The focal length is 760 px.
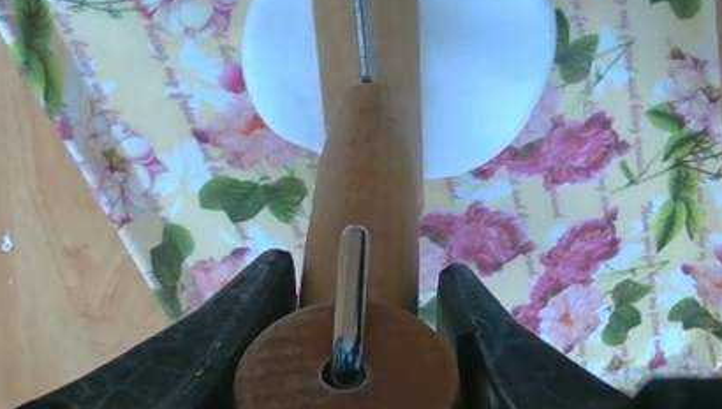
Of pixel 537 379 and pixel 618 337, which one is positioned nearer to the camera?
pixel 537 379

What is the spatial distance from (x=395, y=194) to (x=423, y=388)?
0.057 m

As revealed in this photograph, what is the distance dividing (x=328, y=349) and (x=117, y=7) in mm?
169

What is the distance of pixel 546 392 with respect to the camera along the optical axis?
0.276 feet

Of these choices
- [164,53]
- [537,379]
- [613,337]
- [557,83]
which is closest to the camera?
[537,379]

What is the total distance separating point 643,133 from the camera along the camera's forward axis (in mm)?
285

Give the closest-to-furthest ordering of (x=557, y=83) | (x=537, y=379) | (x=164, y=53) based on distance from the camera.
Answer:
(x=537, y=379) → (x=164, y=53) → (x=557, y=83)

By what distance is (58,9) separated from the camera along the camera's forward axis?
22.7 cm

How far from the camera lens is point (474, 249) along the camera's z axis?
0.297 metres

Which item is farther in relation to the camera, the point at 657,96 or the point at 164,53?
the point at 657,96

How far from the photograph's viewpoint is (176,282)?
0.274 m

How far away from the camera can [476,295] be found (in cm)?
12.3

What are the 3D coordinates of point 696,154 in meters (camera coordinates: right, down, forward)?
(0.133, -0.020, 0.293)

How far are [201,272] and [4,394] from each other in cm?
9.4

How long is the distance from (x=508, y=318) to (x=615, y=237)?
0.693ft

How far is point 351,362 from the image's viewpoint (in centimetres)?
9.5

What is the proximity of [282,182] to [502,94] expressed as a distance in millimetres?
82

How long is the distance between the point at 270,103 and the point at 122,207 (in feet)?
0.201

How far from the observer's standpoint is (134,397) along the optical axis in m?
0.084

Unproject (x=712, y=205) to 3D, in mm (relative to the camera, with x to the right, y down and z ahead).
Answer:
(142, 0, 299)

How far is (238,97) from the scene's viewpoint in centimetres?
24.8

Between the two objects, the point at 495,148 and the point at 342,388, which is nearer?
the point at 342,388

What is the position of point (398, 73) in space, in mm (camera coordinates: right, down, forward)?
(9, -31, 180)
